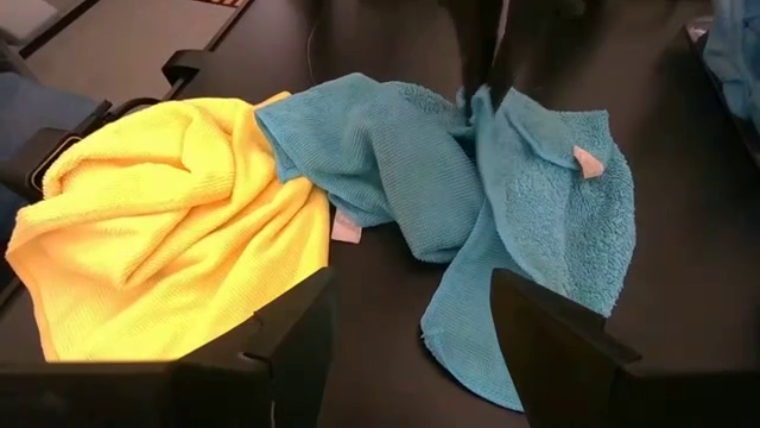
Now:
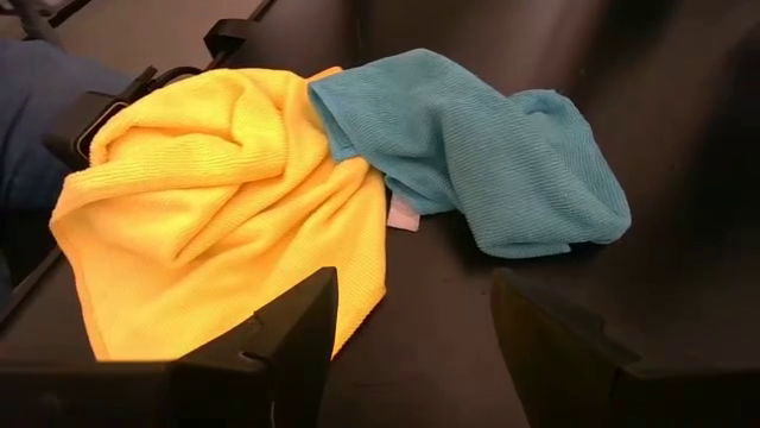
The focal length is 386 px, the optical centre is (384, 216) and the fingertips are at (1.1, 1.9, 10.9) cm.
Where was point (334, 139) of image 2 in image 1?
[279, 161]
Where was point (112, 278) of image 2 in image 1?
[67, 303]
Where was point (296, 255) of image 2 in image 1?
[244, 272]
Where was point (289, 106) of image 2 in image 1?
[237, 132]
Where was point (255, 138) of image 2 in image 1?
[204, 164]
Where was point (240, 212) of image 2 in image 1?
[189, 234]
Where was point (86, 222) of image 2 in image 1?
[41, 252]
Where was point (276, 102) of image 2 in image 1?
[224, 130]
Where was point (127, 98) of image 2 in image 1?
[81, 132]
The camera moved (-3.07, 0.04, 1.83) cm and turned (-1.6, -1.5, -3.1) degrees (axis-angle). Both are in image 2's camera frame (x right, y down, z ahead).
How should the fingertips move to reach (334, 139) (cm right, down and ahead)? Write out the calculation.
Match in image 1: (279, 161)
Lens distortion: small
Corrected for the turn = (279, 161) rotated by (1.6, 1.5, 3.1) degrees = (293, 145)
Disparity in x = 293 - 334 = -41 px
Pixels from centre = 293 - 384 = -91 px
Depth = (focal length * move right - pixels from centre * move ahead) / disparity = (386 * (-3.07) - (-91) * 1.83) / (-41) = (-1185.02 - (-166.53)) / (-41) = -1018.49 / (-41) = 24.8 cm
Right of the camera = (x - centre x) * depth / focal length = (334 - 384) * 24.8 / 386 = -3.2 cm
Down from the camera = (y - centre y) * depth / focal length = (139 - 216) * 24.8 / 386 = -4.9 cm
From the fingertips = (right, down, depth) - fingertips = (-3.2, -4.9, 24.8) - (1.1, 1.9, 10.9) = (-4.3, -6.8, 13.9) cm
Would closing now pinch that exact spot? no
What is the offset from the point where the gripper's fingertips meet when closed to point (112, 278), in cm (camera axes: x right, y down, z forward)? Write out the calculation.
Match in image 1: (67, 303)
Lens distortion: small
Corrected for the turn = (67, 303) rotated by (1.6, 1.5, 3.1) degrees = (81, 274)
Disparity in x = 81 - 112 = -31 px
Pixels from centre = 81 - 384 = -303 px
Depth = (focal length * move right - pixels from centre * move ahead) / disparity = (386 * (-3.07) - (-303) * 1.83) / (-31) = (-1185.02 - (-554.49)) / (-31) = -630.53 / (-31) = 20.3 cm
Right of the camera: about -14.5 cm
Down from the camera: about 3.3 cm
From the fingertips = (right, down, depth) - fingertips = (-14.5, 3.3, 20.3) - (1.1, 1.9, 10.9) = (-15.6, 1.4, 9.4) cm
Would closing now pinch that exact spot? no
